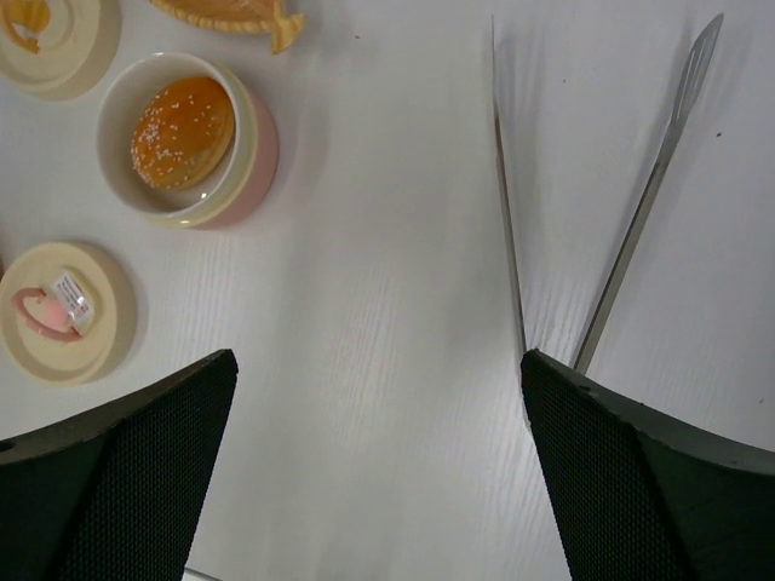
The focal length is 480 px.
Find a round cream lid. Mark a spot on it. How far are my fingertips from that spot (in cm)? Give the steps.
Where the fingertips would meet: at (375, 359), depth ≈ 14.9 cm
Round cream lid: at (57, 362), depth ≈ 37.7 cm
Forward = object depth - fingertip depth = 37.7 - 14.9 = 22.8 cm
Right of the fingertips ≈ -26.1 cm
Down from the fingertips ≈ 3.4 cm
Straight-line distance = sqrt(forward^2 + right^2 + down^2) = sqrt(22.8^2 + (-26.1)^2 + 3.4^2) = 34.8 cm
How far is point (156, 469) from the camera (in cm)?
9.9
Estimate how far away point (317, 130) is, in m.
0.340
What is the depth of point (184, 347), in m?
0.366
